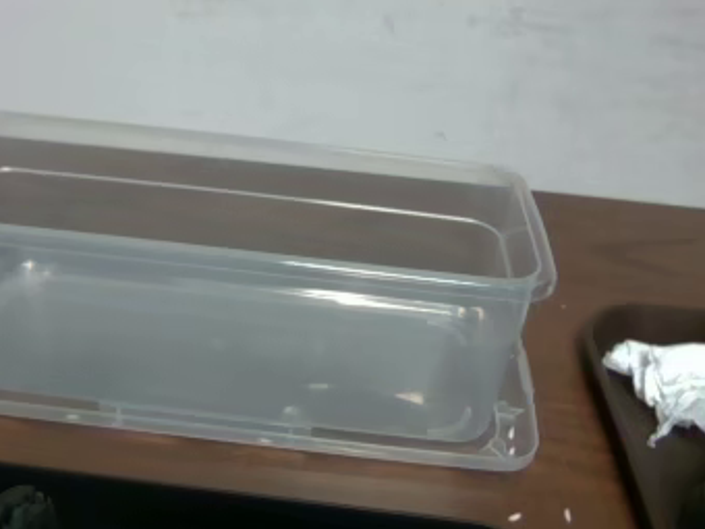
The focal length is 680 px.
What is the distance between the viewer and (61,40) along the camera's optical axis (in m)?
0.587

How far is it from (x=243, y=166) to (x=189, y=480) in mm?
179

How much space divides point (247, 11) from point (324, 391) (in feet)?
1.215

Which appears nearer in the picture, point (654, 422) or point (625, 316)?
point (654, 422)

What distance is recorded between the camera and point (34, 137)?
39.4cm

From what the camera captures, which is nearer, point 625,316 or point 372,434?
point 372,434

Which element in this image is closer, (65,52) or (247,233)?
(247,233)

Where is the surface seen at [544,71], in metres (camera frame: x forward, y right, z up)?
(0.568, 0.162, 0.162)

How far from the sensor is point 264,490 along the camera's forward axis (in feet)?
0.990

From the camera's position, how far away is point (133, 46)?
1.917 feet

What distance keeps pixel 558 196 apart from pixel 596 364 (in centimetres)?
26.5

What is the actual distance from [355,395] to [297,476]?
0.150 feet

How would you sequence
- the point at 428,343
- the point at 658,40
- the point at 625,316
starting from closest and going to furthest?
the point at 428,343 < the point at 625,316 < the point at 658,40

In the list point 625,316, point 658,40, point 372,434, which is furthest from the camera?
point 658,40

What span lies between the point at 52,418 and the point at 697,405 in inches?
12.61

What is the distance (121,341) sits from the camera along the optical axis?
0.316 m

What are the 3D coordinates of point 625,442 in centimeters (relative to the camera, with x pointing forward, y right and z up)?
(32.6, 13.5, -8.8)

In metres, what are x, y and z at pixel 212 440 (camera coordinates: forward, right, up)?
(0.325, -0.068, -0.085)

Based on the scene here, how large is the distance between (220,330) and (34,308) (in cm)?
8.8

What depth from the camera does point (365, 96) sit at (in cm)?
59.0

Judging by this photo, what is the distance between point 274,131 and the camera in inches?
24.09

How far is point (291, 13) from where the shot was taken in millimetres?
561

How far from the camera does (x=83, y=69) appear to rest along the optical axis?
1.963ft
